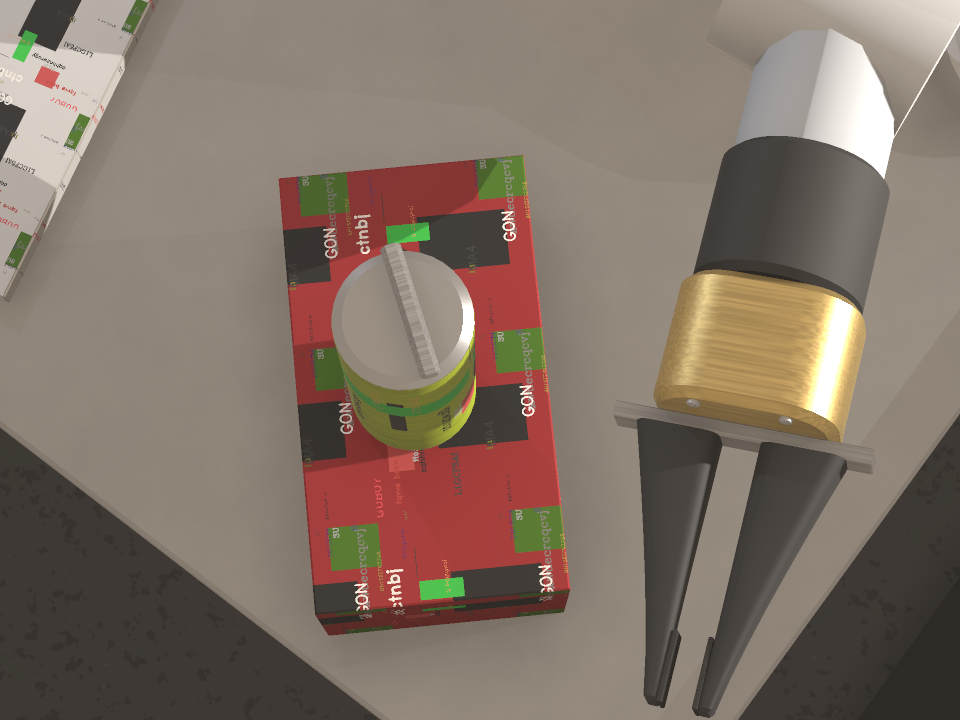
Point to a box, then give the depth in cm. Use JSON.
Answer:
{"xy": [460, 492], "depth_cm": 99.5}

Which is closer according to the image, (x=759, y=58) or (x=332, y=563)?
(x=759, y=58)

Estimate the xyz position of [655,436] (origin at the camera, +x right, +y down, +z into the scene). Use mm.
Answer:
(64, 28, 865)

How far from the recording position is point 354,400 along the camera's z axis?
950 millimetres

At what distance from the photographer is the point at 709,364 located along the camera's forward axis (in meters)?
0.85

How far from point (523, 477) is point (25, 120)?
304mm

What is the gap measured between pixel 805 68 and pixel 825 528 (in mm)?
270

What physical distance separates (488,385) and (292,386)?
0.13 metres

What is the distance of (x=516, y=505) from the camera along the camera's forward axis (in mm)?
993

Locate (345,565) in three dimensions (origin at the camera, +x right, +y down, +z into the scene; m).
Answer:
(-0.056, 0.086, 0.988)

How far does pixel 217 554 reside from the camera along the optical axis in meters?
1.08

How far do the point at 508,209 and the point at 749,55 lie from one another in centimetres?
15.0

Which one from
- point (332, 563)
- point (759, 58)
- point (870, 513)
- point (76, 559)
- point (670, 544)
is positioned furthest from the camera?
point (76, 559)

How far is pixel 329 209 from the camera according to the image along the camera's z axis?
1021 millimetres

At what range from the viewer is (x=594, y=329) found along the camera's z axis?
3.607 ft

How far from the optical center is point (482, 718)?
1.06m

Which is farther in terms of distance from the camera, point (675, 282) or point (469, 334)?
point (675, 282)

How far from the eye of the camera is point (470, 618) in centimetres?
105.7
